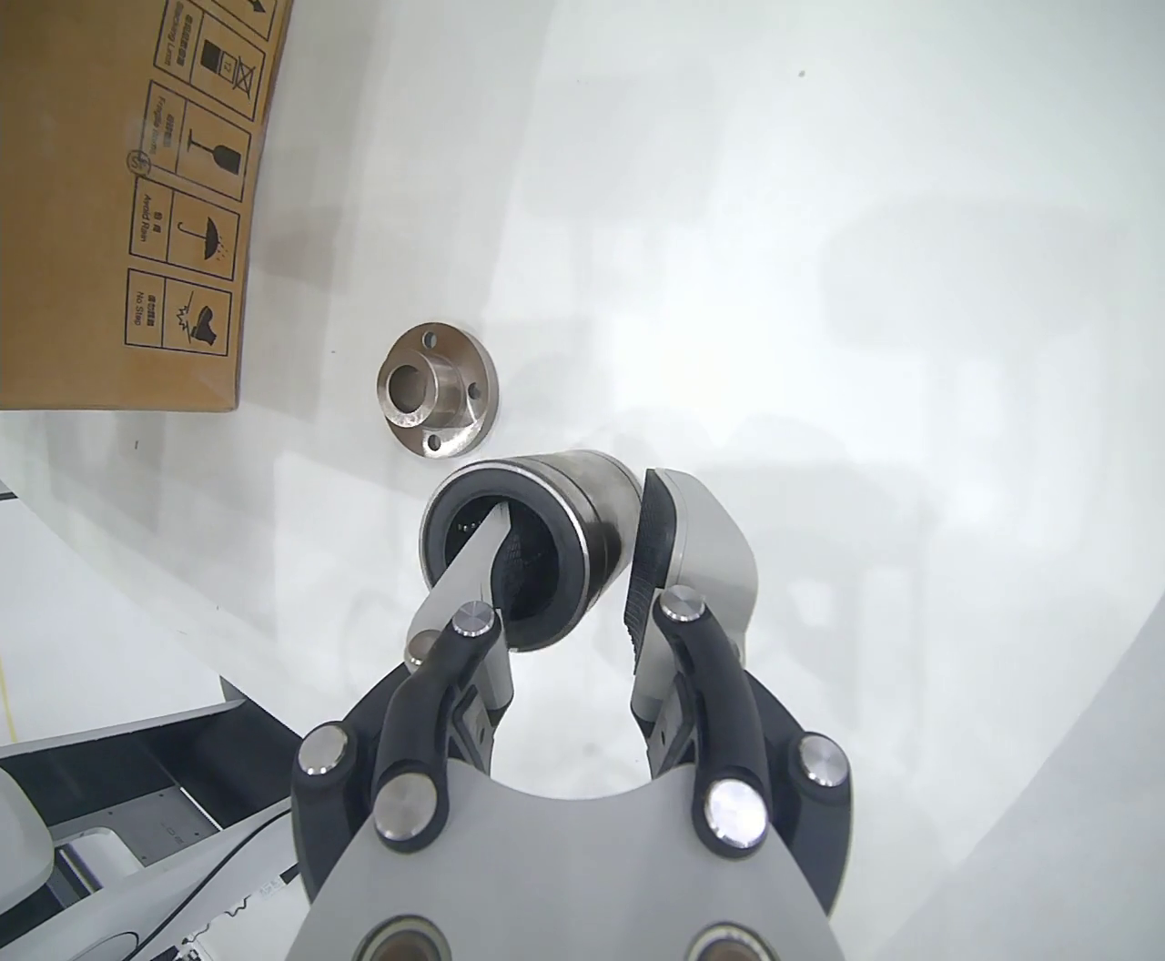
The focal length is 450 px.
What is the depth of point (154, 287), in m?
0.185
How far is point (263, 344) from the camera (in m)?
0.228
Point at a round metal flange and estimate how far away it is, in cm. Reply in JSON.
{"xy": [437, 391], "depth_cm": 16.9}
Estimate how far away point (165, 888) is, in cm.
36.1
